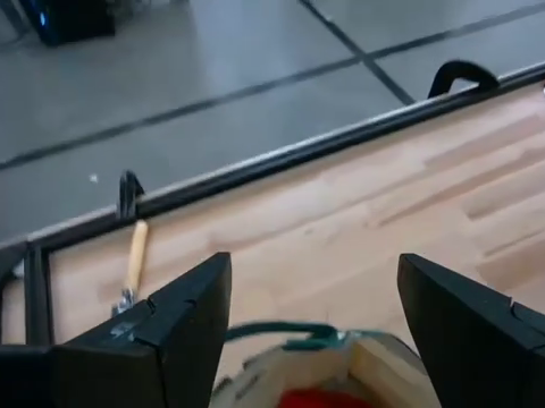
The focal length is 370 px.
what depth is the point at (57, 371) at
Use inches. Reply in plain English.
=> It's about 1.4 inches away.
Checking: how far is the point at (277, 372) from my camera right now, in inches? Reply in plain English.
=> About 10.9 inches.
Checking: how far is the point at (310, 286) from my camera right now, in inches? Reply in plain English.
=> 16.8 inches, roughly.
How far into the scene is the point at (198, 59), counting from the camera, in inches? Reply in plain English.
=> 90.4 inches, roughly.
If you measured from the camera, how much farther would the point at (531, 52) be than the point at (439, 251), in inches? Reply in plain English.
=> Depth difference is 68.2 inches.
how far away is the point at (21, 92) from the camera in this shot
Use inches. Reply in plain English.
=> 85.3 inches, roughly.
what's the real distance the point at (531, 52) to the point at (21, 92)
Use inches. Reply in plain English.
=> It comes to 120.3 inches.
